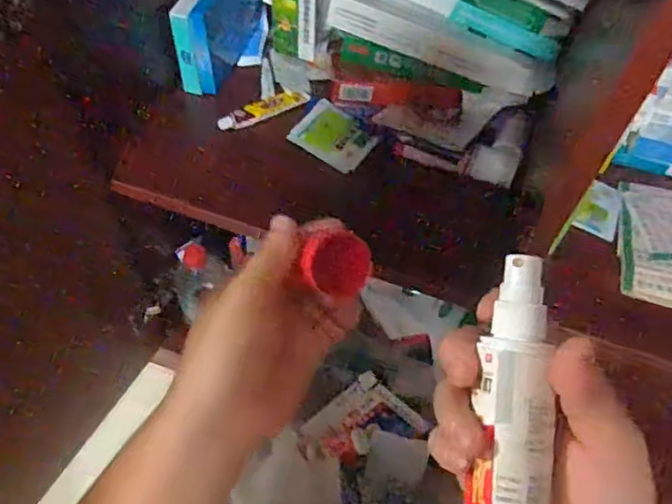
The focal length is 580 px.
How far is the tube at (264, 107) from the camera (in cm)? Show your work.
Edges: (219, 129), (307, 93)
Actual size ~ 10.4 cm
Size in the image = sqrt((307 - 219)**2 + (129 - 93)**2) = 95 px
Distance = focal length * actual size / size in the image = 580 * 10.4 / 95 = 63.5 cm
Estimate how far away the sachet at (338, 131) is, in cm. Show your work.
Edges: (302, 118), (366, 157)
Actual size ~ 8.0 cm
Size in the image = sqrt((366 - 302)**2 + (157 - 118)**2) = 75 px
Distance = focal length * actual size / size in the image = 580 * 8.0 / 75 = 61.9 cm
